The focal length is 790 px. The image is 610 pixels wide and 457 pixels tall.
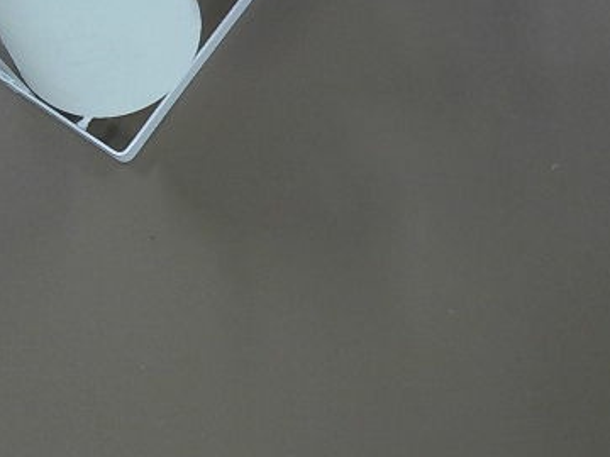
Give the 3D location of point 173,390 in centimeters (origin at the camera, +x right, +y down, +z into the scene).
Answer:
(-6.1, 7.5, 37.1)

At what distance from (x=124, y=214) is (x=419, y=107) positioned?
0.156 m

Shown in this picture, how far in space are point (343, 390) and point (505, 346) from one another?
8.2 cm

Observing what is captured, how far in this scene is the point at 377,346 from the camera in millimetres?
379

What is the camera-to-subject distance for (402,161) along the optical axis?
1.289 feet

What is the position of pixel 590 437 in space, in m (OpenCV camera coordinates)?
(0.136, 0.100, 0.377)

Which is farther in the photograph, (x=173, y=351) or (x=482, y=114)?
(x=482, y=114)

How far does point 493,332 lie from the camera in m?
0.383

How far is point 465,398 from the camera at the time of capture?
0.377 metres

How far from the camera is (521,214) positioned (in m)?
0.392

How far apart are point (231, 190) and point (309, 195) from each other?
0.038 metres

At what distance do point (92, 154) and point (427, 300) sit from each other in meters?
0.178

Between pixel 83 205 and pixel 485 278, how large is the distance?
198mm

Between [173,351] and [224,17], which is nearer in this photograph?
[173,351]

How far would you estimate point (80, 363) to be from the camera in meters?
0.370

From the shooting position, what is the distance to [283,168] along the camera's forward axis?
0.389 m

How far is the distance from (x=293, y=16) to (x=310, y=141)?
0.067 metres

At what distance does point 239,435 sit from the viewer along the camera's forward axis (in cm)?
36.9

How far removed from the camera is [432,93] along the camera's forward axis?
0.399 m

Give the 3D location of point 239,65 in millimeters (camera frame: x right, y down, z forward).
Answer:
(-33, -83, 396)

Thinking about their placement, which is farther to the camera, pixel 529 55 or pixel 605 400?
pixel 529 55
